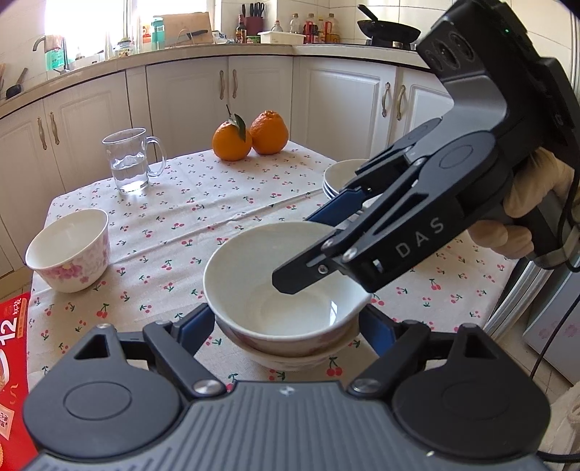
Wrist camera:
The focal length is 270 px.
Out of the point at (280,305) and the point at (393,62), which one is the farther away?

The point at (393,62)

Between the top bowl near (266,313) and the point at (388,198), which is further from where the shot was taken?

The top bowl near (266,313)

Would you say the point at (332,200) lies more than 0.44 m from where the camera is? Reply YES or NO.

NO

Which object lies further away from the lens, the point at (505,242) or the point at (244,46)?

The point at (244,46)

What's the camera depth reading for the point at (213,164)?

Approx. 0.496 m

